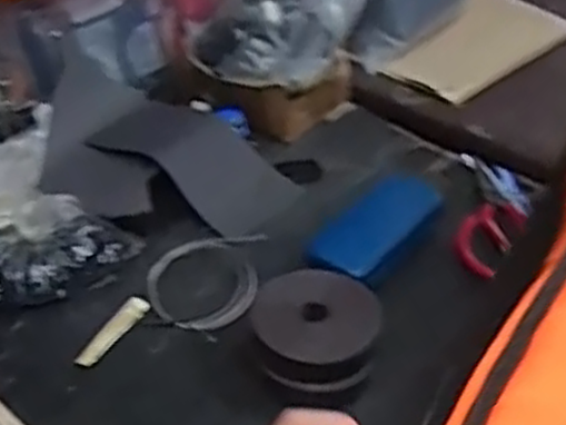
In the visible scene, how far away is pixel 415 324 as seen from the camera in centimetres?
70.5

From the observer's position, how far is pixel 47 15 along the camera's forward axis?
0.86 m

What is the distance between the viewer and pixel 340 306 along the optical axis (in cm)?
65.0

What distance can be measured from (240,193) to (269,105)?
104mm

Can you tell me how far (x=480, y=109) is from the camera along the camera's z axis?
3.049 feet

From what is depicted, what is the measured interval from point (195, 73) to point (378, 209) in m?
0.34

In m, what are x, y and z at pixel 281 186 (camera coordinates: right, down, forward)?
(-0.002, -0.025, 0.857)

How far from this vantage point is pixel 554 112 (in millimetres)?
938

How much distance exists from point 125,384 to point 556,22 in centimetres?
68.6

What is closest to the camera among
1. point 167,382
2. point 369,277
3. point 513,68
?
point 167,382

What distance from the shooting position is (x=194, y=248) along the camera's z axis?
0.76 m

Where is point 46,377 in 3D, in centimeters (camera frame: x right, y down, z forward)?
(-19.0, 13.3, 66.0)

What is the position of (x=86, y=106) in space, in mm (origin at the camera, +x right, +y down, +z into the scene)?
(-205, -109, 875)

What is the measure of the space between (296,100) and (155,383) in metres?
0.37

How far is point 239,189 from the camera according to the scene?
2.807 ft

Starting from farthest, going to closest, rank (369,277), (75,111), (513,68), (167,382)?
(513,68) → (75,111) → (369,277) → (167,382)

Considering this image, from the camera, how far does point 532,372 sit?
410 mm

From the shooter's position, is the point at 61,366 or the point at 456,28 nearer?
the point at 61,366

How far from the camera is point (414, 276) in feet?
2.40

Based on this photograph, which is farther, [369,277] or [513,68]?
[513,68]

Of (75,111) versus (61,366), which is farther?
(75,111)

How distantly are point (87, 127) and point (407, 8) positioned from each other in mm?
381

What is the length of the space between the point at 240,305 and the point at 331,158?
0.747 feet
